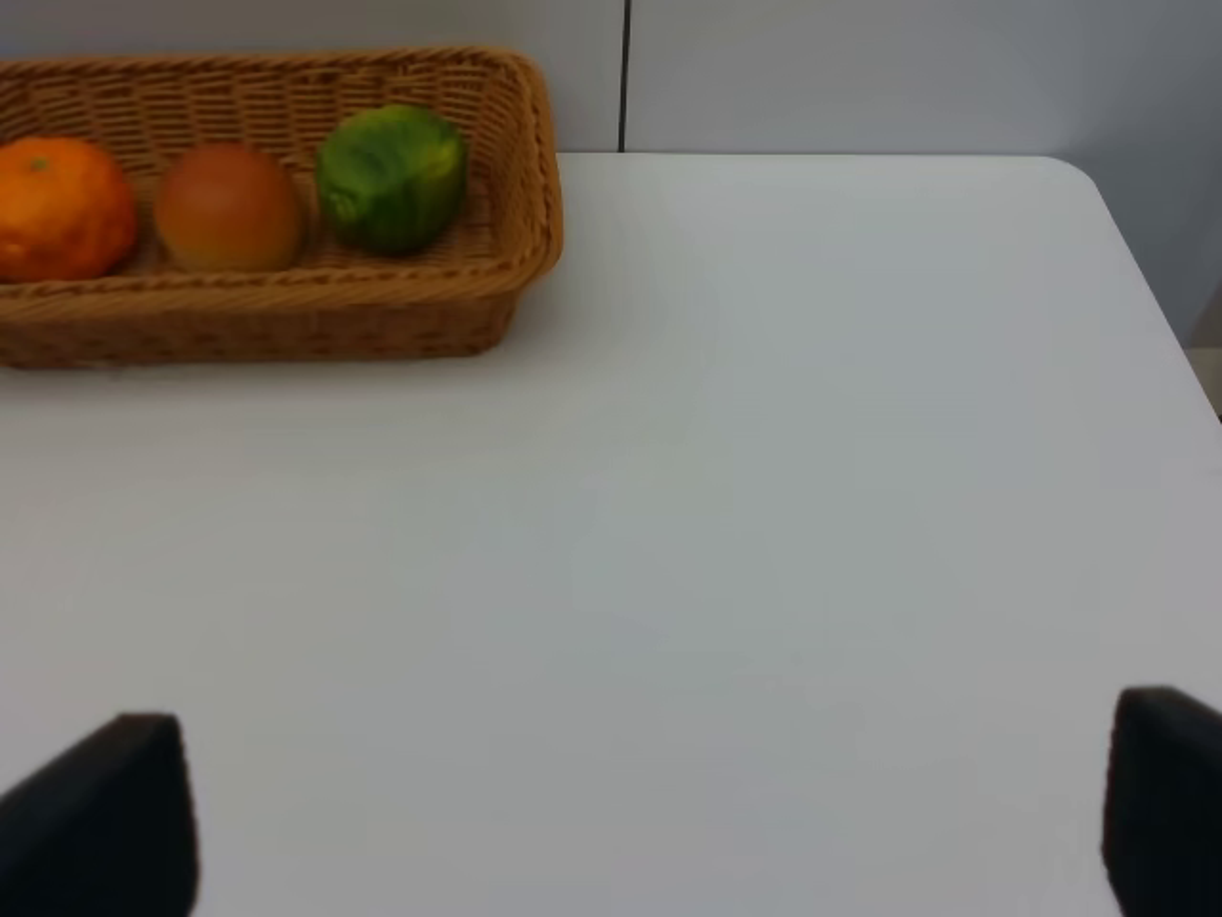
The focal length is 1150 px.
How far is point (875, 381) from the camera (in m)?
0.532
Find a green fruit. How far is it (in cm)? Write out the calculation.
Location: (392, 163)
Endpoints: (317, 179), (464, 179)
Apparent span = 464 − 317 = 147 px
Real span ≈ 6.6 cm
Distance from the camera = focal length × real span / apparent span = 1150 × 6.6 / 147 = 51.6 cm
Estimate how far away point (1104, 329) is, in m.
0.558
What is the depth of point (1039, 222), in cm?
61.3
